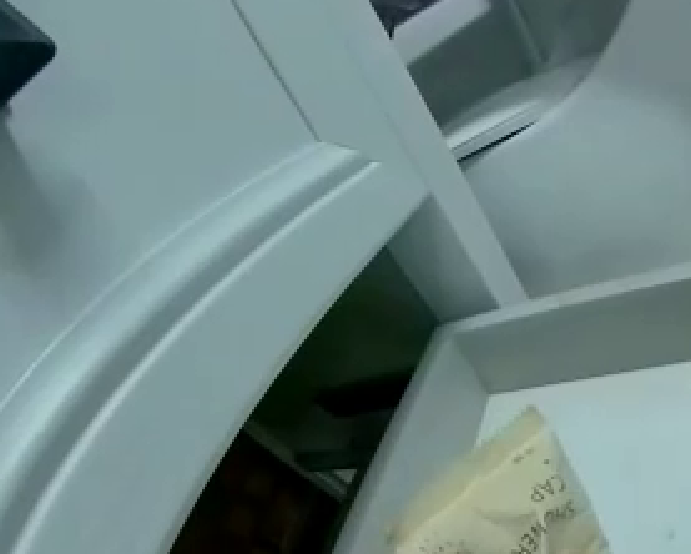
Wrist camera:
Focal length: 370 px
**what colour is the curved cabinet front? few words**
Pale grey-white

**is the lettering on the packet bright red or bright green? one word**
Black

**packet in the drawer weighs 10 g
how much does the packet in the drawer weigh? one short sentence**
The packet weighs 10 g.

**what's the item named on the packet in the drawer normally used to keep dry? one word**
Hair

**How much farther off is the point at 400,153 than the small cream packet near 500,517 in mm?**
Approx. 111mm

